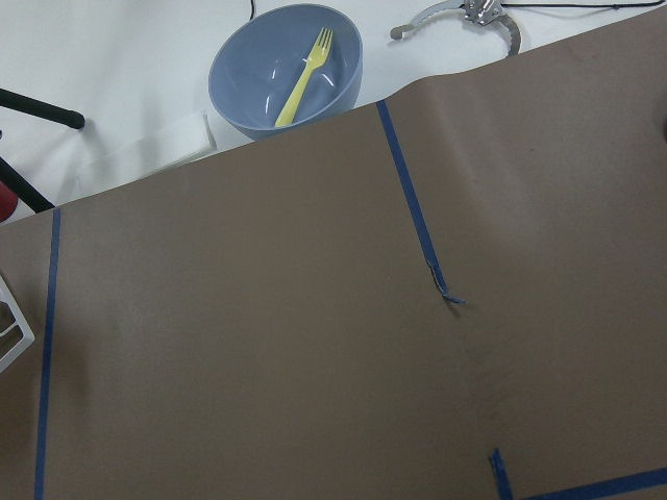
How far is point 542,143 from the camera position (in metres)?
0.455

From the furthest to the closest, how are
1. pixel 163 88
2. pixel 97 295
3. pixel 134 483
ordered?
pixel 163 88 → pixel 97 295 → pixel 134 483

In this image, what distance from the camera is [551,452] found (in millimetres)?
357

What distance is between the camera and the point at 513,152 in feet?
1.504

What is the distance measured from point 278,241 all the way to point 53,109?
0.478 m

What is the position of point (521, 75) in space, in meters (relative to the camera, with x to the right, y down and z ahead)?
(0.189, -0.179, 0.489)

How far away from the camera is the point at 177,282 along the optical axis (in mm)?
492

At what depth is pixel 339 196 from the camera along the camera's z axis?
486 millimetres

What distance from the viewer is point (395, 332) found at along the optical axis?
0.420 m

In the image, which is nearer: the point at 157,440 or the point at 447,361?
the point at 447,361

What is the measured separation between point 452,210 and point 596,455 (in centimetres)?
22.6

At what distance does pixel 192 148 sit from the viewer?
69.1 centimetres

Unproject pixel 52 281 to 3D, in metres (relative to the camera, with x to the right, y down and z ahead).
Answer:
(-0.309, 0.032, 0.532)

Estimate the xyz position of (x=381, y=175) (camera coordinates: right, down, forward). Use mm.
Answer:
(48, -77, 483)

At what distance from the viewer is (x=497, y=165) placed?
1.501ft

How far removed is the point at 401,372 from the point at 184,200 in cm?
29.8

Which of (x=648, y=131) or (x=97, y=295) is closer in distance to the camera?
(x=648, y=131)

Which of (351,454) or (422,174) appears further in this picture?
(422,174)

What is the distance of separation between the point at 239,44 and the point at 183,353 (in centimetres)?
40.1

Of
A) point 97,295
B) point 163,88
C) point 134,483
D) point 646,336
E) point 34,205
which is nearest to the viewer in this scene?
point 646,336

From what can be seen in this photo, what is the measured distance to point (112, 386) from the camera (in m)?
0.465

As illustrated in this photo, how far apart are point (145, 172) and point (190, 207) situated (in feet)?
0.709

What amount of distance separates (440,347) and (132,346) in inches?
11.64
